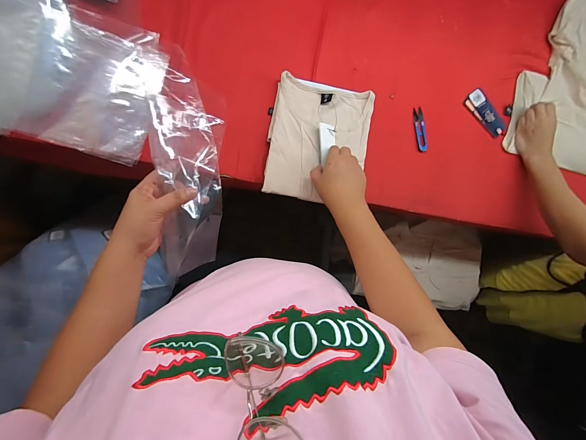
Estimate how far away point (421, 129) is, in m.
0.660
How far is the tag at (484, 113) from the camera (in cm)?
68.9
